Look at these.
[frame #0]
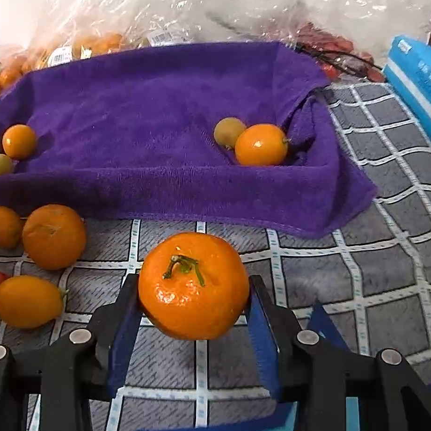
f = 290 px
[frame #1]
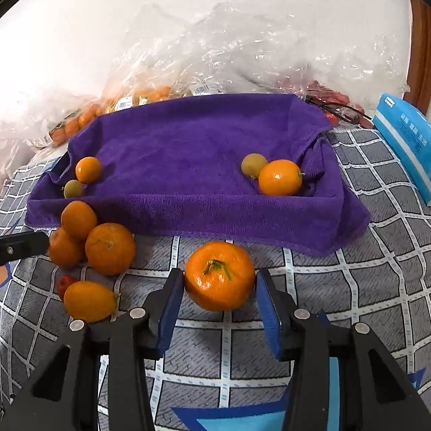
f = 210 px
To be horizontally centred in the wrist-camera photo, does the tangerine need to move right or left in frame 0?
right
